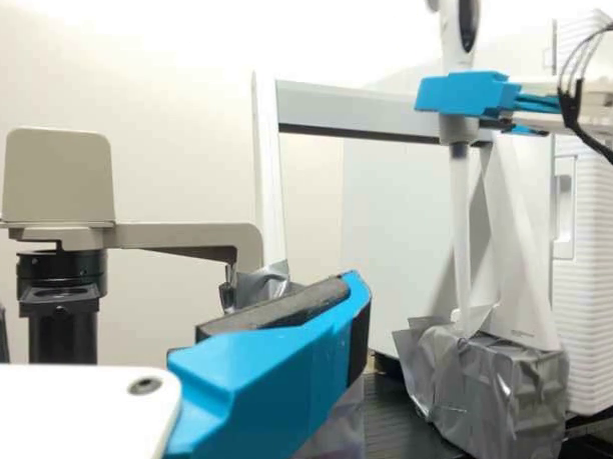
* **measured depth of point 502,184:** 49 cm
* **Distance (point 169,132, point 126,344):** 50 cm
* **range to point 126,344:** 101 cm
* **point 381,18 depth (from camera):** 121 cm
* **closest between point 169,132 and point 380,160:** point 380,160
* **point 8,35 distance to camera:** 92 cm
* **point 438,261 range from camera:** 59 cm
* **point 8,35 → point 380,160 length:** 84 cm
